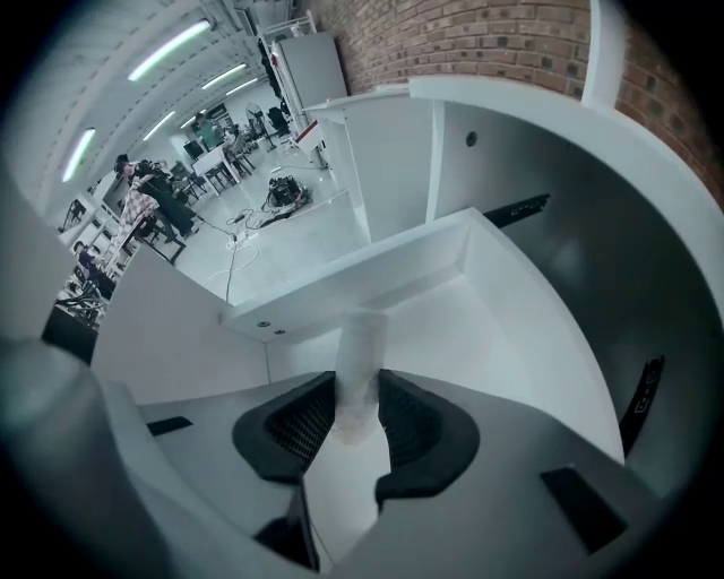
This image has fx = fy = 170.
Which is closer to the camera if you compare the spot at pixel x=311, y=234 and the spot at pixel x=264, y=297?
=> The spot at pixel x=264, y=297
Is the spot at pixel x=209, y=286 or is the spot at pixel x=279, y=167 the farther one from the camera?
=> The spot at pixel x=279, y=167
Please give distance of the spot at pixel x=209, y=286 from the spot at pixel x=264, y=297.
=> 137.1cm
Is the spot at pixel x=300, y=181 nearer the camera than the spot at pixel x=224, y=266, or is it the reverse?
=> The spot at pixel x=224, y=266
